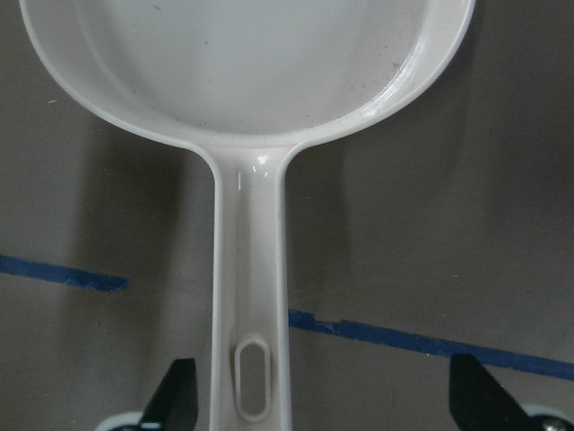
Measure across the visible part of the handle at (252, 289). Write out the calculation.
True size ≈ 2.8 cm
Edges: (214, 289), (285, 289)
Size in pixels = 285 - 214 = 71 px
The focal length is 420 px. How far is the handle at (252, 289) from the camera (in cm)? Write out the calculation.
Depth = focal length × true size / size in pixels = 420 × 2.8 / 71 = 16.6 cm
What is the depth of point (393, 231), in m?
0.24
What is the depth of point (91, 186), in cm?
24.5
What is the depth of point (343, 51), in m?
0.24
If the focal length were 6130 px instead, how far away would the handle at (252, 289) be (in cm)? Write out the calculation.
Depth = focal length × true size / size in pixels = 6130 × 2.8 / 71 = 241.7 cm
